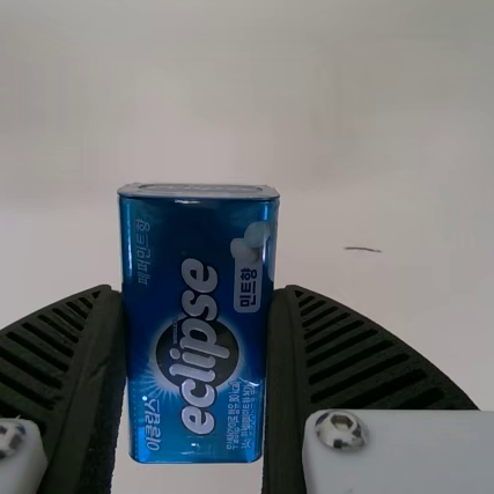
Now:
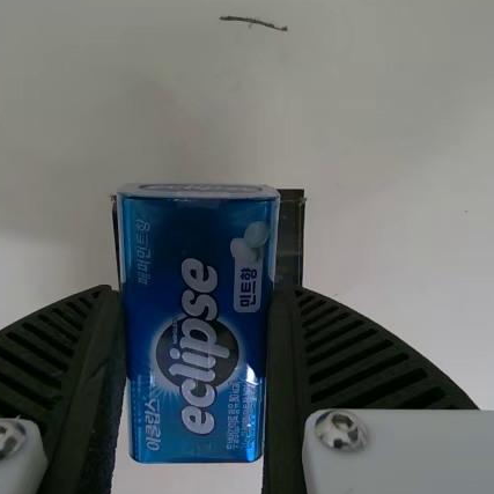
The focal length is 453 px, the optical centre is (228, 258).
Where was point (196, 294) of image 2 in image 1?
moved
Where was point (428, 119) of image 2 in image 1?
[459, 300]
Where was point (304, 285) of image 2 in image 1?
hidden
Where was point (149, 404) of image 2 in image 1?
moved
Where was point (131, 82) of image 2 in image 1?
hidden
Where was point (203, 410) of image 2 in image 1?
moved
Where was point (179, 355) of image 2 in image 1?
moved
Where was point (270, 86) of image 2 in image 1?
[370, 290]
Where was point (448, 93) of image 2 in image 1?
[468, 285]
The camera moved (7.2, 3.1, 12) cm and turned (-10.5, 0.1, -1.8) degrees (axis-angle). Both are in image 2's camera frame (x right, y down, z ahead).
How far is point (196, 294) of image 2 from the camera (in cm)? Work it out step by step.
Match in image 1: it moved, so can't triangulate
Depth by eye: about 11.4 cm
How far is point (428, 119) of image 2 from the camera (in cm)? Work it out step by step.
Match in image 1: (459, 300)
Lens distortion: small
Without the rotation = (459, 300) rotated by (10.5, -0.1, 1.8) degrees = (458, 224)
Shift in y = 224 - 119 = 105 px
Pixels from centre = 224 - 258 = -34 px
Depth = (focal length * move down - pixels from centre * move ahead) / shift = (453 * 3.1 - (-34) * 12) / 105 = (1404.3 - (-408)) / 105 = 1812.3 / 105 = 17.3 cm
